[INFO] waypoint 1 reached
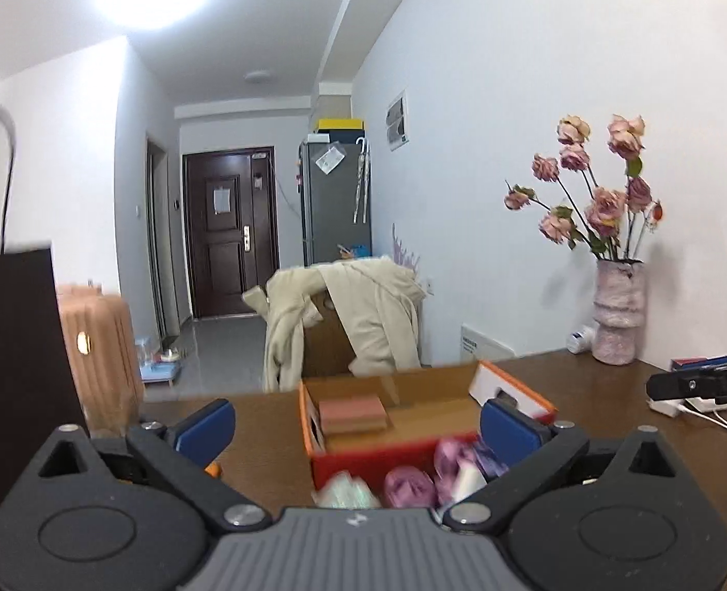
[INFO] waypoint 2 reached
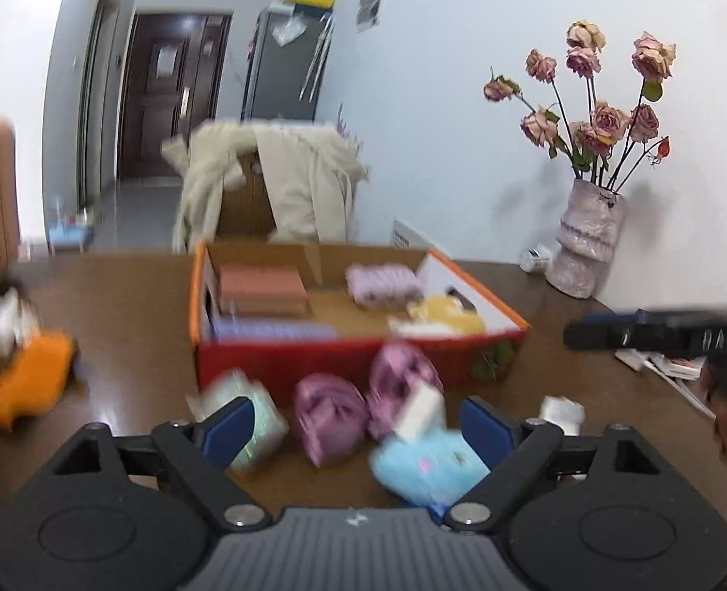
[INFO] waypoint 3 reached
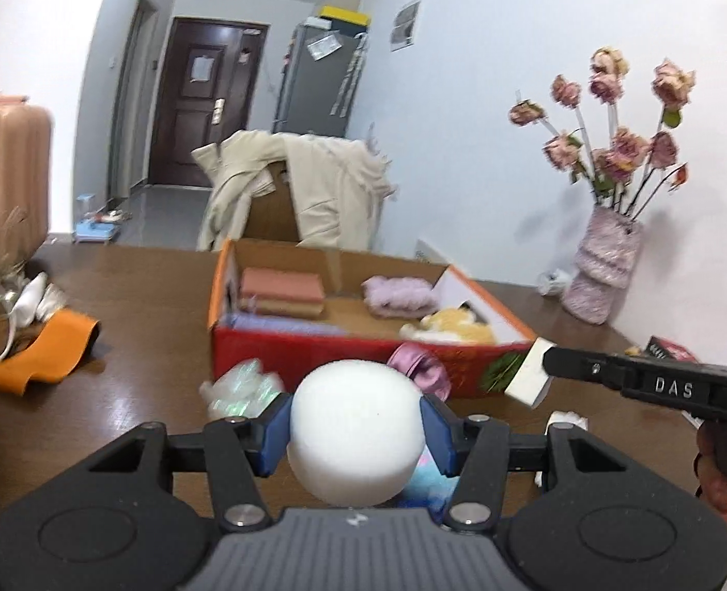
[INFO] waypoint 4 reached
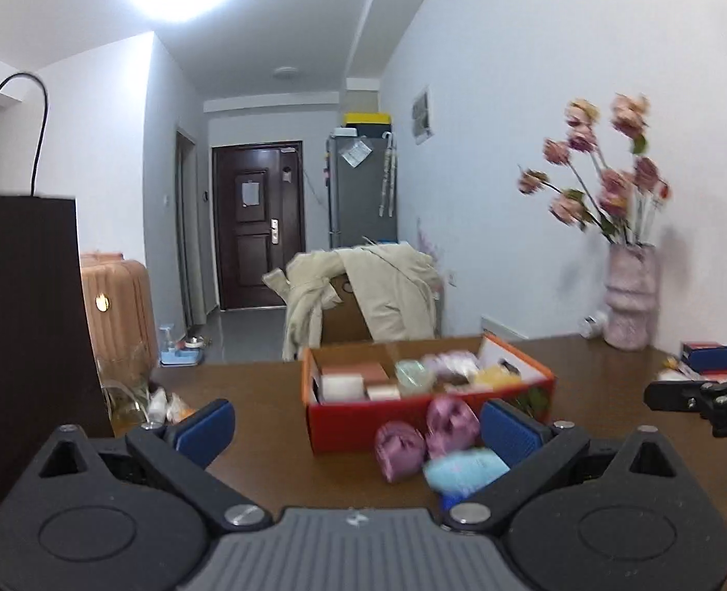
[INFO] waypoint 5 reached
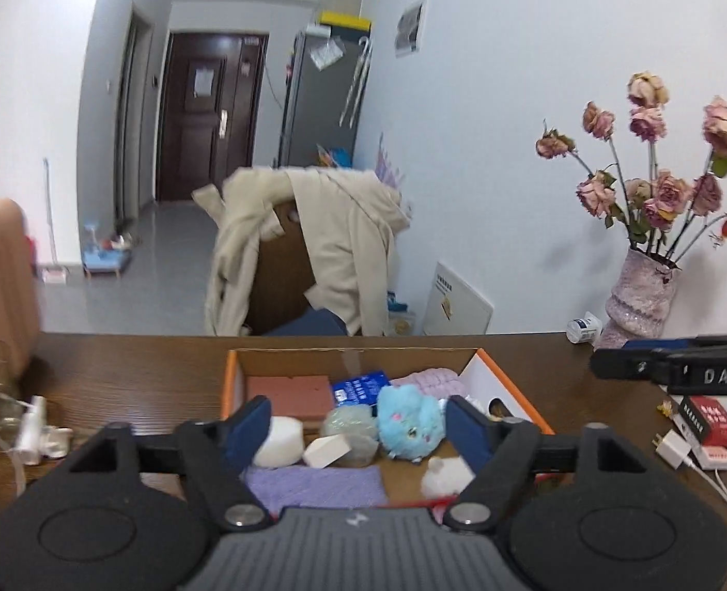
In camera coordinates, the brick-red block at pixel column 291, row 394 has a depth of 0.42 m.
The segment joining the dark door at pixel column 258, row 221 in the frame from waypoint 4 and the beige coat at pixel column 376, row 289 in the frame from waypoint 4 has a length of 3.74 m.
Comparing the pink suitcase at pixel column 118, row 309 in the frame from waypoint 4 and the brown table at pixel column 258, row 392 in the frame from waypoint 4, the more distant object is the brown table.
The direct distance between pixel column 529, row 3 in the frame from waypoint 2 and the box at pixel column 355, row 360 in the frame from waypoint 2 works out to 1.17 m.
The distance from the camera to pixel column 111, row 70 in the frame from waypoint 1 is 2.04 m.
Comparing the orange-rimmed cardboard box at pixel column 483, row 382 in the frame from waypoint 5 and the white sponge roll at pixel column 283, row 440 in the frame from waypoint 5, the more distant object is the orange-rimmed cardboard box.
